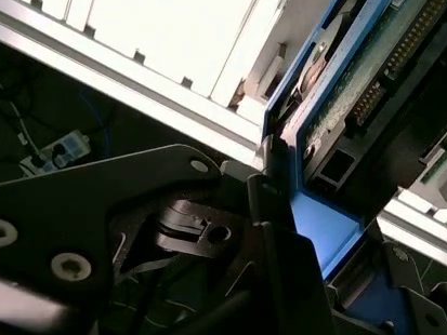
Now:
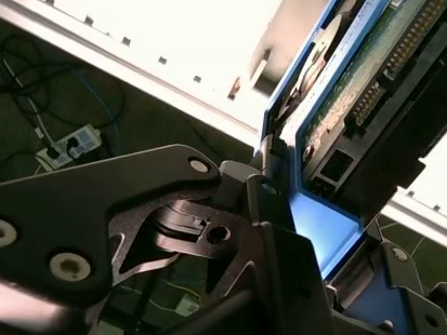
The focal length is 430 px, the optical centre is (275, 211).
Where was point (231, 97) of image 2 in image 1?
[232, 107]
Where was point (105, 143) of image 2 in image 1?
[94, 150]
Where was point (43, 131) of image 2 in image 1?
[27, 137]
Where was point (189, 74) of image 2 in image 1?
[177, 76]
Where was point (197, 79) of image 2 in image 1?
[187, 82]
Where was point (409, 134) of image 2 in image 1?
moved
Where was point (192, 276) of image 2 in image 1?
[189, 292]
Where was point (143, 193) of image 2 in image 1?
on the gripper
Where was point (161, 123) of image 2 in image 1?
[155, 129]
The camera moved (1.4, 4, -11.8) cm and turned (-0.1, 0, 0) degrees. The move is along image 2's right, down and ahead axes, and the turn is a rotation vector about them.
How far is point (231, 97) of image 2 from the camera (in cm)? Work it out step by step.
Match in image 1: (232, 107)
Lens distortion: small
Without the rotation = (232, 107) rotated by (0.1, 0, 0) degrees = (232, 106)
Shift in y = 106 − 97 = 9 px, too small to triangulate
Depth by eye ≈ 46.5 cm
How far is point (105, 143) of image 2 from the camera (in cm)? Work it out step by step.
Match in image 1: (94, 150)
Lens distortion: small
Without the rotation = (94, 150) rotated by (0.1, 0, 0) degrees = (94, 149)
Shift in x = 94 − 105 = -11 px
Pixels from centre = 94 − 275 = -181 px
Depth = (focal length × move right − pixels from centre × move ahead) ÷ shift = (430 × 1.4 − (-181) × (-11.8)) ÷ (-11) = (602 − 2135.8) ÷ (-11) = -1533.8 ÷ (-11) = 139.4 cm
